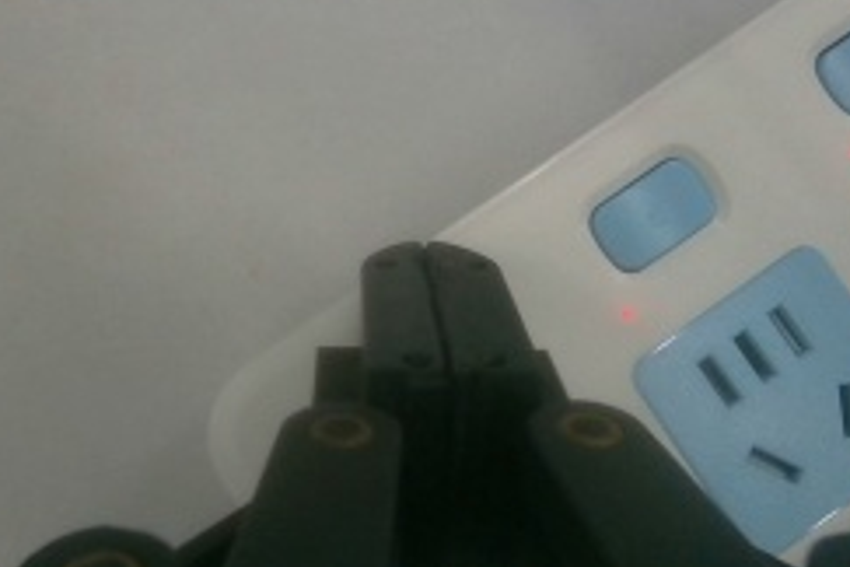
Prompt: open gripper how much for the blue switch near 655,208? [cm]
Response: 1.1 centimetres.

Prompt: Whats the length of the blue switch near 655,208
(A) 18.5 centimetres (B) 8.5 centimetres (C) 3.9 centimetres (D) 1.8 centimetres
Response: (D) 1.8 centimetres

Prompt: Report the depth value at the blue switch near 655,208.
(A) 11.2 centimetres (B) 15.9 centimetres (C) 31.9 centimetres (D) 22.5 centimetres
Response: (A) 11.2 centimetres

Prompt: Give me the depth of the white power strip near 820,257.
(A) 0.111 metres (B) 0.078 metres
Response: (A) 0.111 metres

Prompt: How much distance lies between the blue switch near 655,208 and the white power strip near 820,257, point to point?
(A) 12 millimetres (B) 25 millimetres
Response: (B) 25 millimetres

